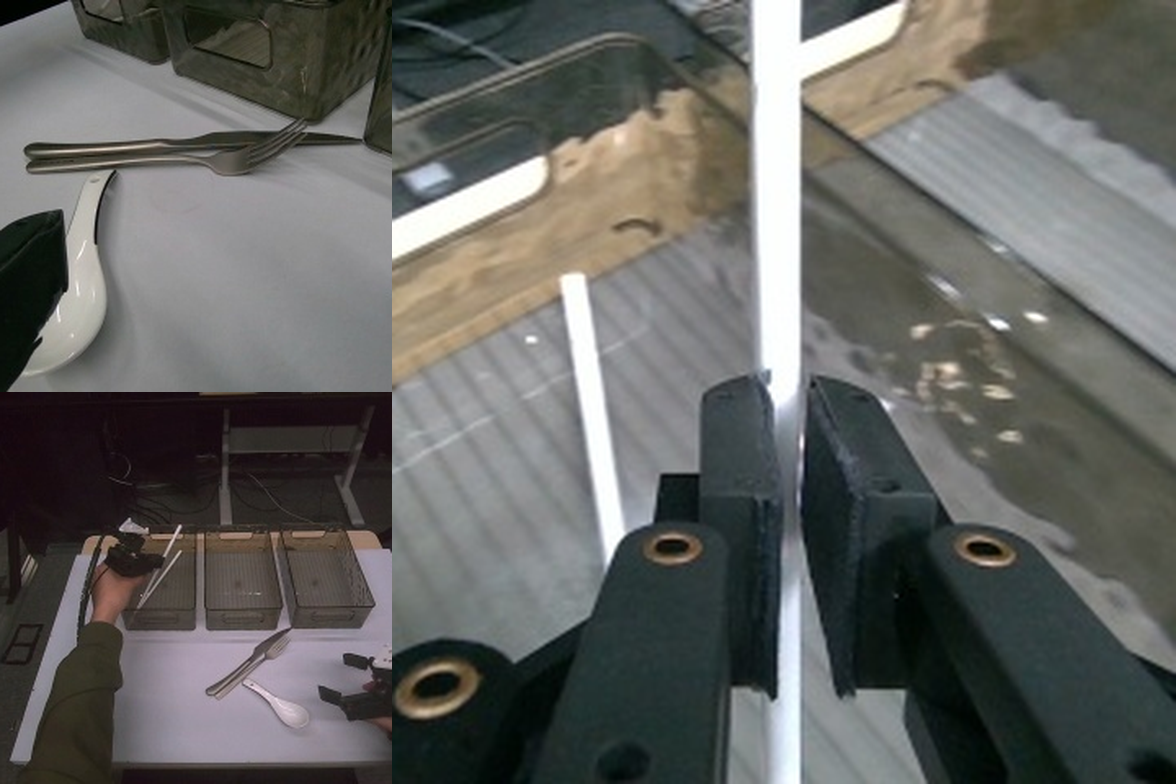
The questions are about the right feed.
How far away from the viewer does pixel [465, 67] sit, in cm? About 140.5 centimeters.
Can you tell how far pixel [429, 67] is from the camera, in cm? That's 139.4 centimeters.
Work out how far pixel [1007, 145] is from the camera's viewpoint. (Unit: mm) Close to 326 millimeters.
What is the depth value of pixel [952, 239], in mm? Depth: 185 millimeters.
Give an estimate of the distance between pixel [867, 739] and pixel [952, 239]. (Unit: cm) About 12.9 centimeters, straight-line.
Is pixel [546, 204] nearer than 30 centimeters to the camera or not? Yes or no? yes
